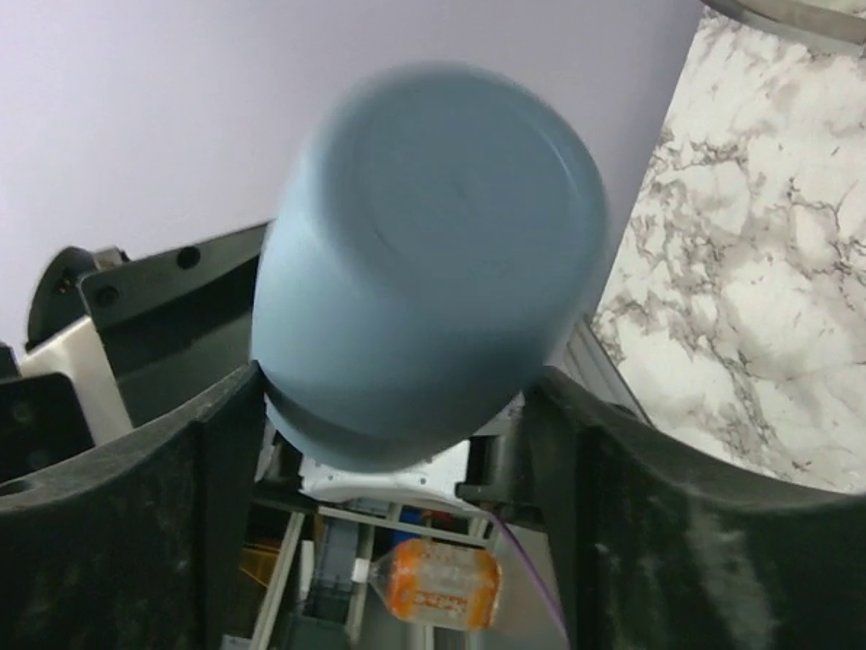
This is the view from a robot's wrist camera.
what is distance of the light blue cup to the camera
Answer:
9.6 centimetres.
How far apart sideways are the gripper tips and the light blue cup, and in what direction?
Answer:
Right: 0.9 centimetres.
